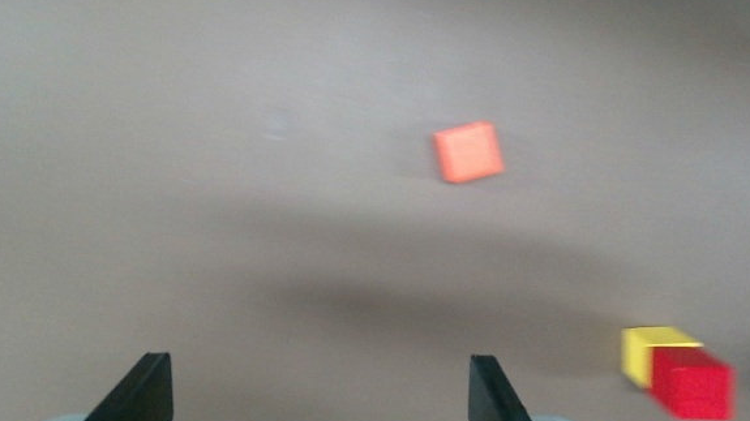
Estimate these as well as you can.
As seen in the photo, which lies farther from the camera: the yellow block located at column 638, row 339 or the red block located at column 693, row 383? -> yellow block
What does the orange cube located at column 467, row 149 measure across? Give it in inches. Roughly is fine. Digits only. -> 2
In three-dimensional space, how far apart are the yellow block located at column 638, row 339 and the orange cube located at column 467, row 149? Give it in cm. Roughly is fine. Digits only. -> 27
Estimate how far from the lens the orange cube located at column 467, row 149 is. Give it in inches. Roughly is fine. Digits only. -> 19
